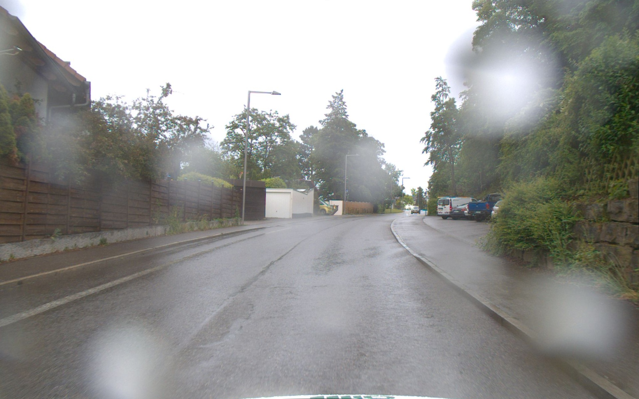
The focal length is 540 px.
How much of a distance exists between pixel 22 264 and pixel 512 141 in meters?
13.2

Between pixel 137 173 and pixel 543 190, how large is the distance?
1079 centimetres

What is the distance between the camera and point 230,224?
97.9 ft

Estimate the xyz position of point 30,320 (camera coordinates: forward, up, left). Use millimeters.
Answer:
(6811, -1496, 3730)

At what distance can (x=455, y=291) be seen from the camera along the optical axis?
9262 mm

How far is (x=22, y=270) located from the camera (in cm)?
1043

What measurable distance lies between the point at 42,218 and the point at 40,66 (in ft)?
14.2

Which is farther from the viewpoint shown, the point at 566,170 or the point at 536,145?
the point at 536,145

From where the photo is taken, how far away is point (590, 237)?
983cm

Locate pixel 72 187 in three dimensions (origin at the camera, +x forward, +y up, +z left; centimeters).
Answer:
(1403, 23, 660)

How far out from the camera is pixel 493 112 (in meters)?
51.8

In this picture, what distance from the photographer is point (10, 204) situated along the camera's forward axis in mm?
11499

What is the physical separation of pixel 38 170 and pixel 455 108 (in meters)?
65.9

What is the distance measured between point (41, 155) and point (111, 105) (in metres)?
3.35

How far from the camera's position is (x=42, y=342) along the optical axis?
226 inches

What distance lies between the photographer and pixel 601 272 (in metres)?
8.97

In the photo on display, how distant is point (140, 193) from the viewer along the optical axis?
1860 centimetres

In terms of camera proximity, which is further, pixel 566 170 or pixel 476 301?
pixel 566 170

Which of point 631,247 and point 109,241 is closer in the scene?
point 631,247

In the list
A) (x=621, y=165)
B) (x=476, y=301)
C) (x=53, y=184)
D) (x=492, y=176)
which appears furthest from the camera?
(x=492, y=176)

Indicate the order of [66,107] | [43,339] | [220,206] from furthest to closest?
[220,206] > [66,107] > [43,339]

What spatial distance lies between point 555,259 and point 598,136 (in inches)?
103

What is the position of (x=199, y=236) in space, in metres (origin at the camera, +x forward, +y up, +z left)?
(21.34, -1.51, 4.97)
